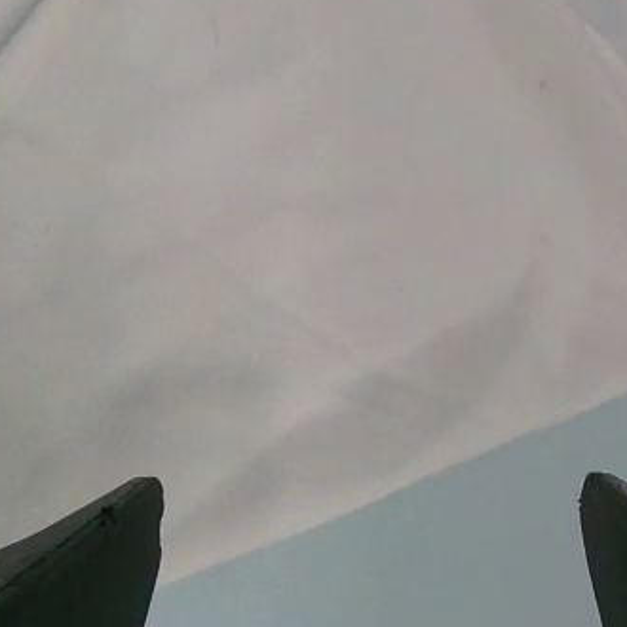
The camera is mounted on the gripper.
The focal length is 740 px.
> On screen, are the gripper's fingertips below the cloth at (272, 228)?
Yes.
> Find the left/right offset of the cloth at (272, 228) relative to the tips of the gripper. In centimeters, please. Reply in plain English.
The off-center distance of the cloth at (272, 228) from the gripper centerline is 3.6 centimeters to the left.
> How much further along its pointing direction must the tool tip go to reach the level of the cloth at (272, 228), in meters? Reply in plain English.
The fingertips would draw even with the cloth at (272, 228) after a forward move of 0.135 meters.
